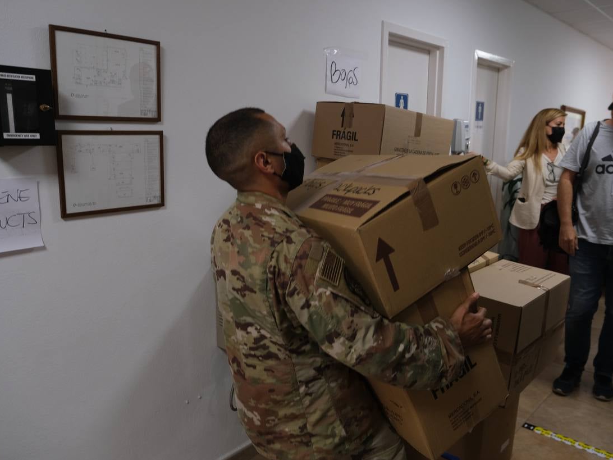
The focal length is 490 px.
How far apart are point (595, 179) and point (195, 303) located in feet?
6.48

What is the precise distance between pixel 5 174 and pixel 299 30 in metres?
1.32

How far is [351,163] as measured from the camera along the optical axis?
1.44m

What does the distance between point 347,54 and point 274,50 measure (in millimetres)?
478

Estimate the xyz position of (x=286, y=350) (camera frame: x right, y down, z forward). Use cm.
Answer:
(-4, 27, 110)

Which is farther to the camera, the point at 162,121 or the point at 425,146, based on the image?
the point at 425,146

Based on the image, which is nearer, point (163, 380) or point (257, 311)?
point (257, 311)

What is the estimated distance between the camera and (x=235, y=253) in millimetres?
1108

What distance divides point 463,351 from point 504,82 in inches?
130

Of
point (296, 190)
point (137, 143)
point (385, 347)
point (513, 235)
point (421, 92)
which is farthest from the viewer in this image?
point (513, 235)

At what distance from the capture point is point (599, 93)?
5.86 metres

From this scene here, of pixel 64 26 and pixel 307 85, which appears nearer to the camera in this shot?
pixel 64 26

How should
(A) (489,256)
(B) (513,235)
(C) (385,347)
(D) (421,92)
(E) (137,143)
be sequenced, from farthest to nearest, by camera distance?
(B) (513,235), (D) (421,92), (A) (489,256), (E) (137,143), (C) (385,347)

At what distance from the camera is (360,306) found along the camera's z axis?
3.39ft

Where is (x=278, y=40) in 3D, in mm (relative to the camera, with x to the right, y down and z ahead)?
(-117, -796, 2072)

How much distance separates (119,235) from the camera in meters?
1.68

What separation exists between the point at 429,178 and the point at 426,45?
2.18 meters

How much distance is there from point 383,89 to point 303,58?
0.63 meters

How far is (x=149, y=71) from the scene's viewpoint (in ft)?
5.49

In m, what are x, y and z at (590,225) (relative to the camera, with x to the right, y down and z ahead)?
(1.40, -0.02, 2.42)

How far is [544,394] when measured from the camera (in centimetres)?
263

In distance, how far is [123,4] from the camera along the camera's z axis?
159 centimetres

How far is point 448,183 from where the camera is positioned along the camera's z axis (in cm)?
115
